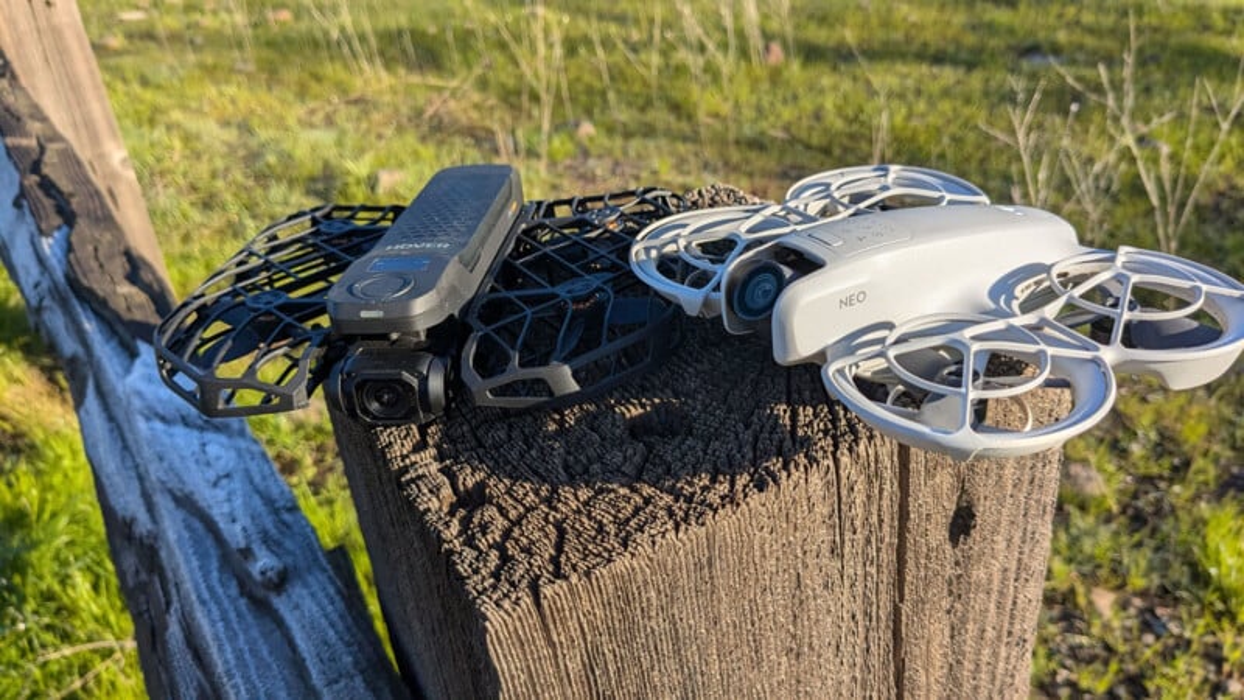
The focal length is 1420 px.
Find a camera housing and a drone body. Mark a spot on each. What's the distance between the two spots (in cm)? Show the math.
Camera housing: at (389, 385), depth: about 41.9 cm
Drone body: at (425, 305), depth: about 41.7 cm
Gap in the image plane: about 2.6 cm
Depth gap = 41.9 - 41.7 = 0.2 cm
Straight-line distance = sqrt(gap in the image plane^2 + depth gap^2) = sqrt(2.6^2 + 0.2^2) = 2.6 cm
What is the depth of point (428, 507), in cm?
40.4
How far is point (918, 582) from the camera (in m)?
0.45
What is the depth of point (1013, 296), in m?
0.42
